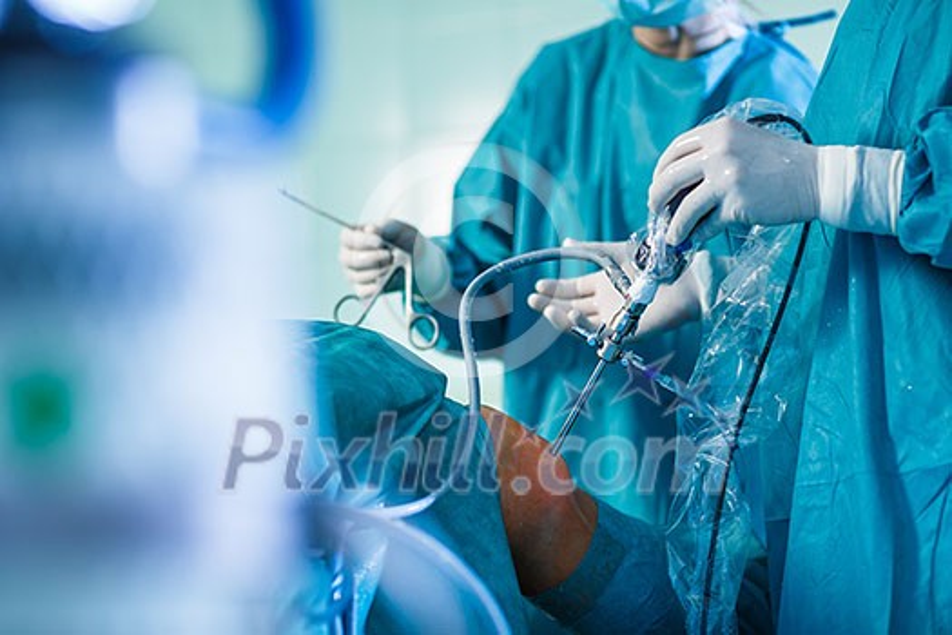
The second surgeon in teal gown at (595, 198) is how far from the camera? -> approx. 2.16m
